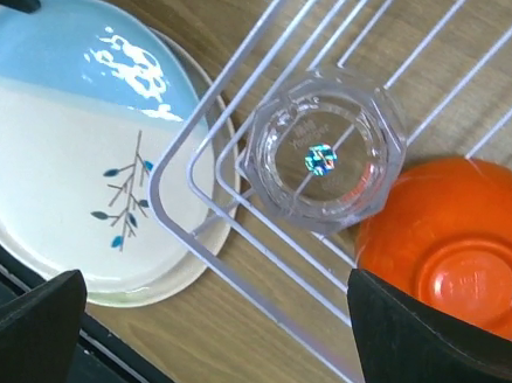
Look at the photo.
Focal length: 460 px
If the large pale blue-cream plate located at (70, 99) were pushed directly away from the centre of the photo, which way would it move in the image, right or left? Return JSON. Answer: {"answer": "left"}
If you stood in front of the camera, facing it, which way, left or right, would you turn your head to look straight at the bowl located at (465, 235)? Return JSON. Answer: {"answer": "left"}
